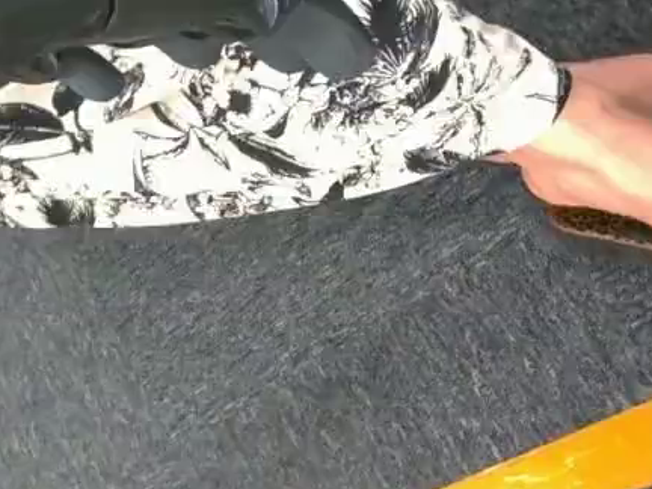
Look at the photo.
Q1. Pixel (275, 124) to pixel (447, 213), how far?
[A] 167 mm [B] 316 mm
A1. A

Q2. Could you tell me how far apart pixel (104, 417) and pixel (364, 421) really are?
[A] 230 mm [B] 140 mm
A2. A

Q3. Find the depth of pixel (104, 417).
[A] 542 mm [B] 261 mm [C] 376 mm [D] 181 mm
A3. A

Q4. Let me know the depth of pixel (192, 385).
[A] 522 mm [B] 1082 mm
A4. A

